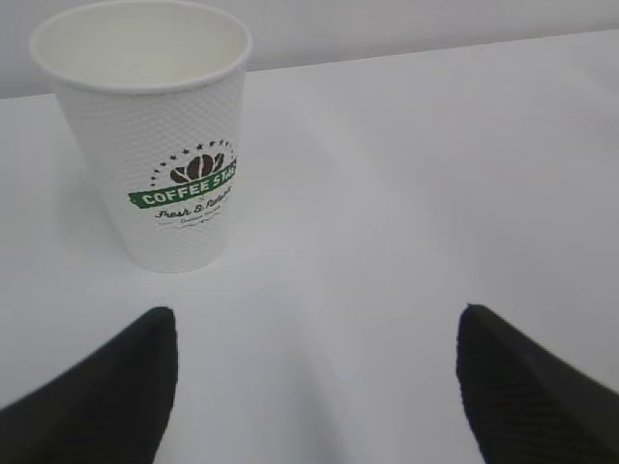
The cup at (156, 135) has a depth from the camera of 7 inches.
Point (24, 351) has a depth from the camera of 9 inches.
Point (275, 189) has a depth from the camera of 12 inches.
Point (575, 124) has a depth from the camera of 16 inches.
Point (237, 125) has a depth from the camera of 8 inches.
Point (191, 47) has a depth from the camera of 9 inches.
